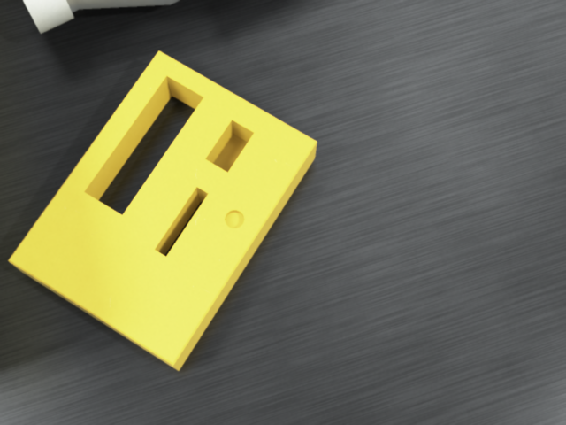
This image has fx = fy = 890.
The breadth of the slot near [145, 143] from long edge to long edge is 0.016m.
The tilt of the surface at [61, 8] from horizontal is 75 degrees.
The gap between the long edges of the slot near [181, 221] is 0.005m.
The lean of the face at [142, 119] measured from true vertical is 0 degrees.
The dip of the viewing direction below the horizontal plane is 74 degrees.
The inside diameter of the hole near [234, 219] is 0.007m.
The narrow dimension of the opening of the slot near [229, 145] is 0.009m.
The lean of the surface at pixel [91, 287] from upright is 90 degrees.
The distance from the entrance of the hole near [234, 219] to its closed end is 0.003m.
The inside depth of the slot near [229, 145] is 0.014m.
